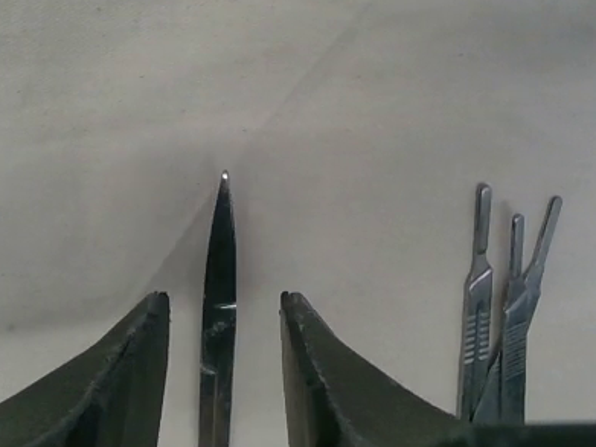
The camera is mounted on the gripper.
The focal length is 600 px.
Input: How far away does the scissors near (220, 337) sit from the point where this was shot (centimetres)?
Output: The depth is 18.1 cm.
Input: Guess how far the surface at (258, 281) is from the lens. In centimetres, please.
Output: The camera is 17.8 cm from the surface at (258, 281).
Input: camera to the surface at (354, 437) distance pls
In centimetres, please.
Output: The depth is 6.7 cm.
